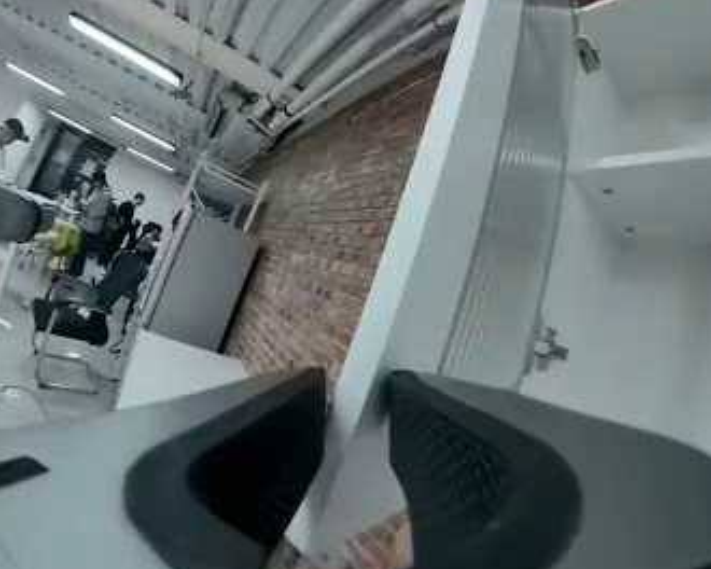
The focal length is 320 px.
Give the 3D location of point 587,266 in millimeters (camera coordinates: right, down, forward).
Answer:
(304, -12, 375)

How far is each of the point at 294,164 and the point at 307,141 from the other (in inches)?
8.45

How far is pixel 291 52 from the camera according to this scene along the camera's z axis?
2041 mm

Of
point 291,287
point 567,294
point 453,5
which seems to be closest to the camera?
point 567,294

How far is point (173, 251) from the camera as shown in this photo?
188.3 cm

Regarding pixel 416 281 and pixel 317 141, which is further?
pixel 317 141

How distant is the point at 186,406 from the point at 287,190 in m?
2.330

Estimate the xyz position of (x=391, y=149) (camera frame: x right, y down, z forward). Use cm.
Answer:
(15.3, -57.0, 129.4)

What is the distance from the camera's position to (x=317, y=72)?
182.0 centimetres

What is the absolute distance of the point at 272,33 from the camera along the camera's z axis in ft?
6.162

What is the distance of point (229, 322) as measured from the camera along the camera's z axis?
7.527 feet

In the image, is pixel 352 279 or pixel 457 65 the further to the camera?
pixel 352 279

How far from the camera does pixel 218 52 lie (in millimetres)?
2157

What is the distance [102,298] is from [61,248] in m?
2.533

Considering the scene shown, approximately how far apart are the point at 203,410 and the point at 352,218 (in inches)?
52.86

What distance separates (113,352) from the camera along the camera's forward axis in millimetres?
2412

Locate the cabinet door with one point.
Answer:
[481, 167]

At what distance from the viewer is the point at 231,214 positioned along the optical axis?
336.2cm
